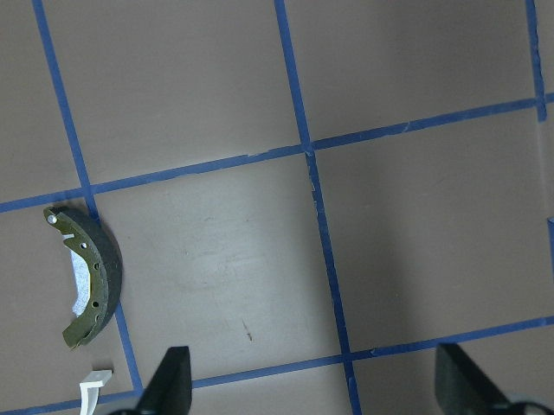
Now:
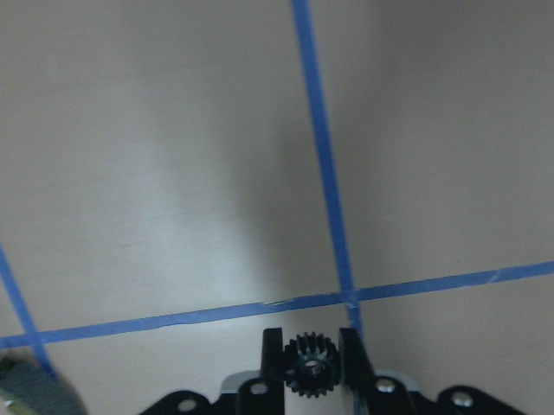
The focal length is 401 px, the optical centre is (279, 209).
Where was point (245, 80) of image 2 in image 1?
[177, 13]
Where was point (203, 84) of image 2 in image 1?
[151, 17]
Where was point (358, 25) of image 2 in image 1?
out of view
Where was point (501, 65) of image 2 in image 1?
out of view
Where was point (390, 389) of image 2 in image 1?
on the gripper
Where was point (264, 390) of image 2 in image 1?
on the gripper
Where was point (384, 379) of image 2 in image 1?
on the gripper
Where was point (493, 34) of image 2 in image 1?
out of view
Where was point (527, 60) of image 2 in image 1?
out of view
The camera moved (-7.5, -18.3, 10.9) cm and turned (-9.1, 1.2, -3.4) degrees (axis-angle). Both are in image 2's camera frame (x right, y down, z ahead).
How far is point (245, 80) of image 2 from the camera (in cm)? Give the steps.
In image 1: (177, 13)
Lens distortion: small
Without the rotation = (177, 13) rotated by (9.1, -1.2, 3.4) degrees = (172, -82)
Disparity in y = -82 - 80 = -162 px
Pixels from centre = -82 - 209 = -291 px
Depth = (focal length * move down - pixels from centre * move ahead) / disparity = (401 * (-18.3) - (-291) * 10.9) / (-162) = (-7338.3 - (-3171.9)) / (-162) = -4166.4 / (-162) = 25.7 cm
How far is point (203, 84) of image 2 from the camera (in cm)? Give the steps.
In image 1: (151, 17)
Lens distortion: small
Without the rotation = (151, 17) rotated by (9.1, -1.2, 3.4) degrees = (143, -79)
Disparity in y = -79 - 84 = -163 px
Pixels from centre = -79 - 209 = -288 px
Depth = (focal length * move down - pixels from centre * move ahead) / disparity = (401 * (-18.3) - (-288) * 10.9) / (-163) = (-7338.3 - (-3139.2)) / (-163) = -4199.1 / (-163) = 25.8 cm
